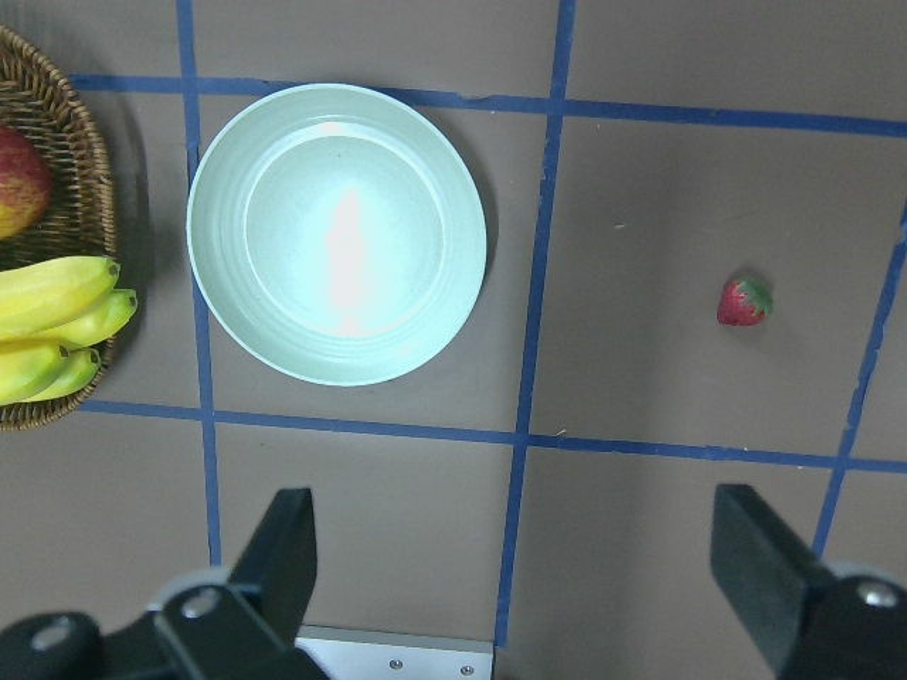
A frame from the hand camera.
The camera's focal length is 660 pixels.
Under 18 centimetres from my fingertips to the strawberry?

no

